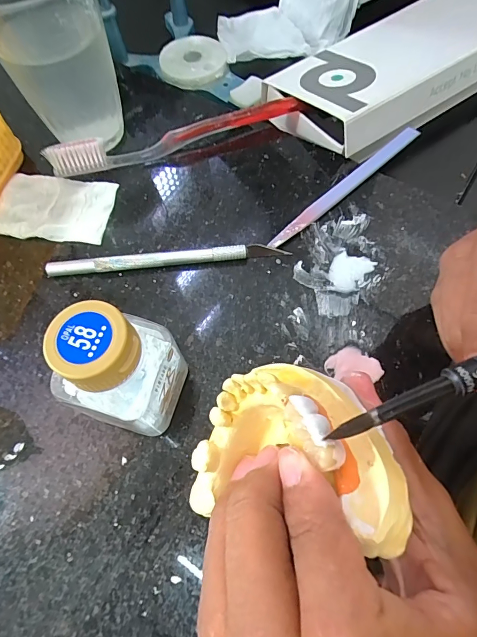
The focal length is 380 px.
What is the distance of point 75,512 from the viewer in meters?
0.17

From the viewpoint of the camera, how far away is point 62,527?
0.556ft

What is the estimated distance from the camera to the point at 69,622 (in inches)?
6.11

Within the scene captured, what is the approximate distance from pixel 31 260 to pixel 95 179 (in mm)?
69

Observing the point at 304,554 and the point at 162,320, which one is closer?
the point at 304,554

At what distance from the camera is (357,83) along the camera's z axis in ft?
0.85

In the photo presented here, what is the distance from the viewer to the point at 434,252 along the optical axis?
22.0 cm

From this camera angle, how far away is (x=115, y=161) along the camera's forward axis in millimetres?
255

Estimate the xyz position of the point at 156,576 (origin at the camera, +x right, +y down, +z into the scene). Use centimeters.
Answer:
(-3.5, 10.9, 16.0)

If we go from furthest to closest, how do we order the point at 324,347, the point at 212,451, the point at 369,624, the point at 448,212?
the point at 448,212 → the point at 324,347 → the point at 212,451 → the point at 369,624

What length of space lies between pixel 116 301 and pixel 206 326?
55 mm

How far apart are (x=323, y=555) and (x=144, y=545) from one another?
108 mm

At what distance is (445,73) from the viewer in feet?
0.84

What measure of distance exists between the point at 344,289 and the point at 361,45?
0.668 ft

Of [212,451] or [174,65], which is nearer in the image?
[212,451]

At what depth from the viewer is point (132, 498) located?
0.569ft

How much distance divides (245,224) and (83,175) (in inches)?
4.52

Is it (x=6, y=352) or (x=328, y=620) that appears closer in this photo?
(x=328, y=620)

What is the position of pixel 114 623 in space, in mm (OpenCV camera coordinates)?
(-51, 124, 155)

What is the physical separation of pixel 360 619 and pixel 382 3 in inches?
16.85

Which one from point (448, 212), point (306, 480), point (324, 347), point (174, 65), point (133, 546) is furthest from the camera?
point (174, 65)

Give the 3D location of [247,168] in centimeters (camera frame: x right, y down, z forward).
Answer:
(0.6, -10.0, 25.5)

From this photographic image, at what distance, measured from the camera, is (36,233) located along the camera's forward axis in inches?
9.28
